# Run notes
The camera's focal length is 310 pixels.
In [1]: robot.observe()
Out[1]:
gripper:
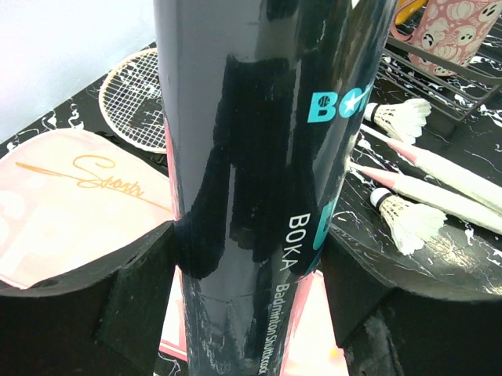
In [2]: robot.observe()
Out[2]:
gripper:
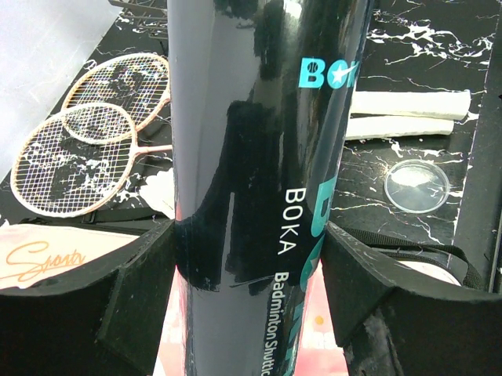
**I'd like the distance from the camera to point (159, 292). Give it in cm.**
Around 11.9 cm.

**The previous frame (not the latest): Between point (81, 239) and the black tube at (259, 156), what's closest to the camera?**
The black tube at (259, 156).

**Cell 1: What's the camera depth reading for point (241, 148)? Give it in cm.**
Around 8.7 cm.

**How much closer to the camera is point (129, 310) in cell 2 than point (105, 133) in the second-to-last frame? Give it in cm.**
39.9 cm.

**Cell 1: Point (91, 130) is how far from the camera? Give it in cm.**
Around 52.4 cm.

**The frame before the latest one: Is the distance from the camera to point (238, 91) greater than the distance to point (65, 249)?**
No.

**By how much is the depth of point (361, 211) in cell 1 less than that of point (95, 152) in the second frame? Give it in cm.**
9.9 cm.

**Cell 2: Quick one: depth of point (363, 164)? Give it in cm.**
Around 37.6 cm.

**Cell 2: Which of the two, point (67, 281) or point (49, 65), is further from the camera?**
Point (49, 65).

